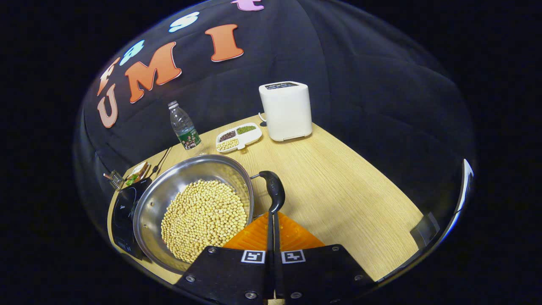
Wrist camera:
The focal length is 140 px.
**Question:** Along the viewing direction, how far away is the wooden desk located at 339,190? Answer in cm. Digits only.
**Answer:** 21.9

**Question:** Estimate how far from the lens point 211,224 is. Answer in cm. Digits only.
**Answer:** 19.8

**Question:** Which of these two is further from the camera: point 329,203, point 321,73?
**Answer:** point 321,73

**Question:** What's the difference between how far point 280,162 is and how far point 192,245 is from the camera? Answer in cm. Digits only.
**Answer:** 16.5

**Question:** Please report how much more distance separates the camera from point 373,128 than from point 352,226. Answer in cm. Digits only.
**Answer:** 40.6

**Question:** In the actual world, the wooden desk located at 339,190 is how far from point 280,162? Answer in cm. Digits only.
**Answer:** 15.5

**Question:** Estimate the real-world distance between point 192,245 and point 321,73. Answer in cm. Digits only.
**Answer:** 98.9

